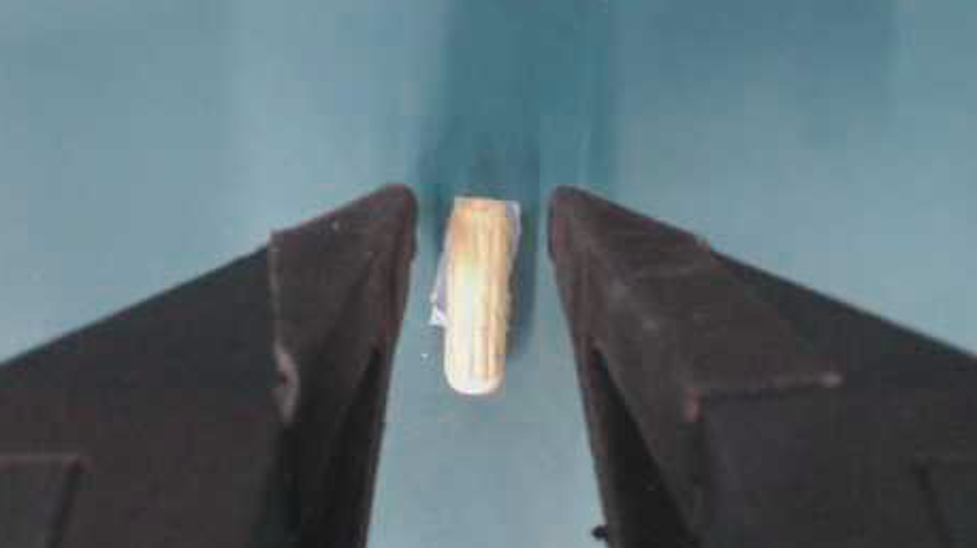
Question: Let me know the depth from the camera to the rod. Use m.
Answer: 0.170

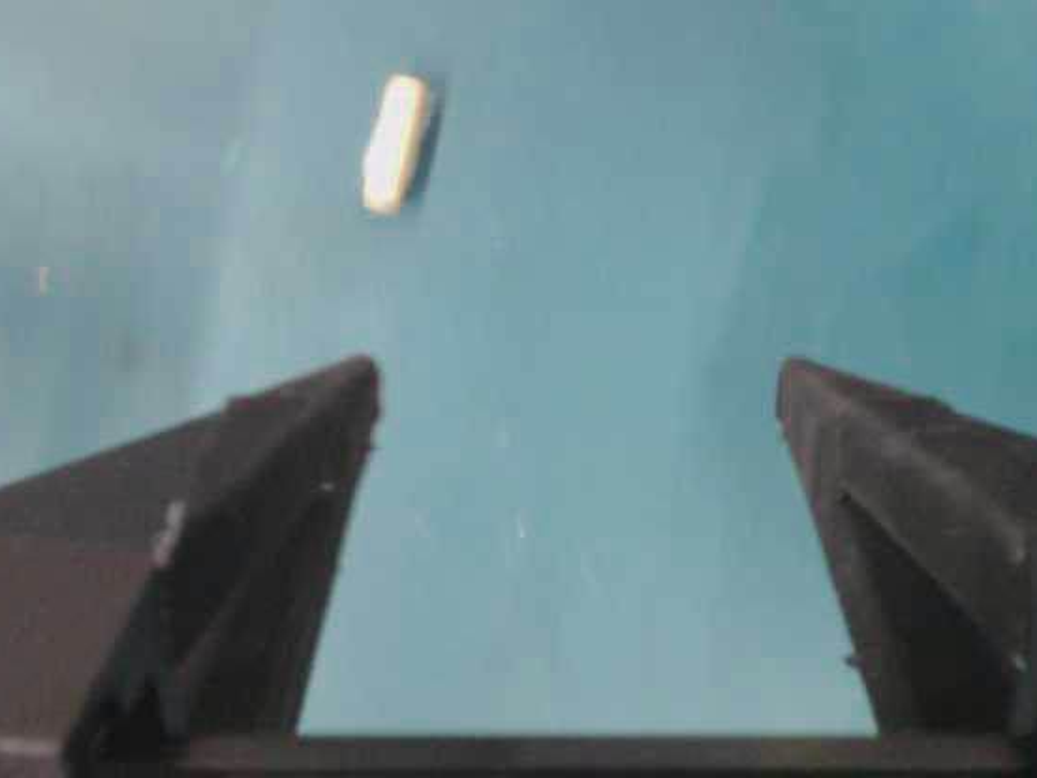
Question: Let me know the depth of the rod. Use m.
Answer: 0.251

